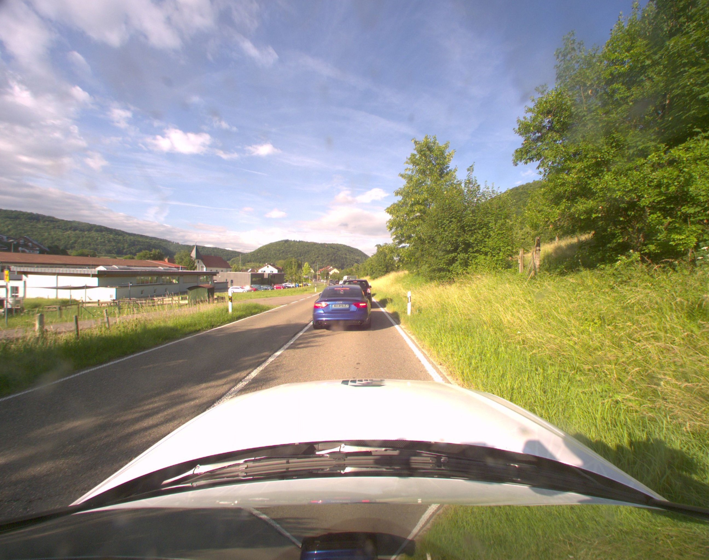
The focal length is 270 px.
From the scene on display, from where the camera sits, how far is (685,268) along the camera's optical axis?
17.3ft

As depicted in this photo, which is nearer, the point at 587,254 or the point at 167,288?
the point at 587,254

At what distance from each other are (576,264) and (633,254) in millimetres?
3204

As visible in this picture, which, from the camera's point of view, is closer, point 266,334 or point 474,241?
point 266,334

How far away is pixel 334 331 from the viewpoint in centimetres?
792

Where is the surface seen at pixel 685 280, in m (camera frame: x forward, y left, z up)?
(4.71, -5.80, -0.04)

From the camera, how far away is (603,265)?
7.64 metres

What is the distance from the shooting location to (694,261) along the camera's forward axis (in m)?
5.44

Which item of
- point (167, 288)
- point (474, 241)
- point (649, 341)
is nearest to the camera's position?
point (649, 341)

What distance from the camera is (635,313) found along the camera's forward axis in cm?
493

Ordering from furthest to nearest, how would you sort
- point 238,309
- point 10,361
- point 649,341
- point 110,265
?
point 110,265 → point 238,309 → point 10,361 → point 649,341

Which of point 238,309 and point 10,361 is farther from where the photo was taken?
point 238,309

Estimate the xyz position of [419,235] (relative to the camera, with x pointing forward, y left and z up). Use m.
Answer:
(23.13, -5.25, 3.70)

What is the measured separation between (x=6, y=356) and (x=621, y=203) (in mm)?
13395

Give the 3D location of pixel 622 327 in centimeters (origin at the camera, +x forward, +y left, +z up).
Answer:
(432, -429, -79)

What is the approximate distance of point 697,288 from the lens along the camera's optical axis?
4530mm

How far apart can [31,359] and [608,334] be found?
9928 mm

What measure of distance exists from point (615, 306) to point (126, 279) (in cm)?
6336

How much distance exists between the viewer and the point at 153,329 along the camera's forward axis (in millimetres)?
7082

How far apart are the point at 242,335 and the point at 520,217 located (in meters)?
8.47

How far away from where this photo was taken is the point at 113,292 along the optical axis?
42583mm

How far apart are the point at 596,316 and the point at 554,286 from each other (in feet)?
7.11

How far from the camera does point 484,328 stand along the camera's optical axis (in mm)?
5994
